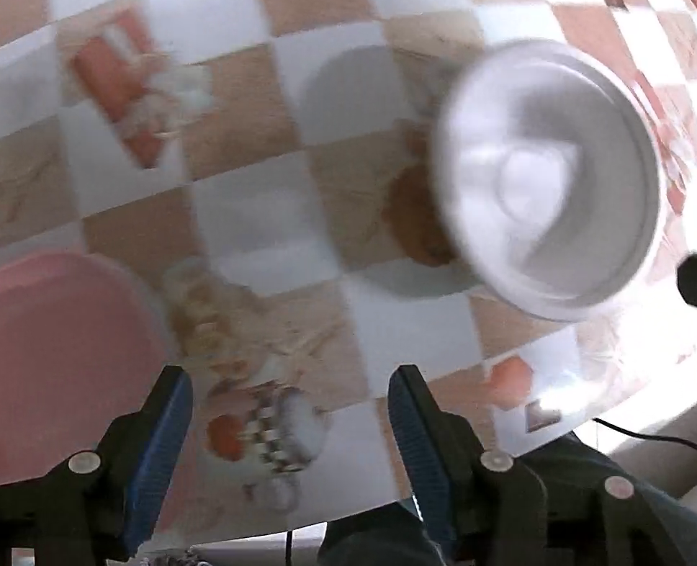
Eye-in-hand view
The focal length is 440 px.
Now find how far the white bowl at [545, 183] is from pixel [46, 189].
I'd say 27.5 cm.
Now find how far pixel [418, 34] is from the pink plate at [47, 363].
I'd say 26.5 cm.
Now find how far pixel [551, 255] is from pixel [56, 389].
I'd say 26.4 cm.
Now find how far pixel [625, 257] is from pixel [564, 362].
I'd say 7.4 cm.
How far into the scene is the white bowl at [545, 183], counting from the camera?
22.6 cm or so.
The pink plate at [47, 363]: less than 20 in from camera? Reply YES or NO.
YES
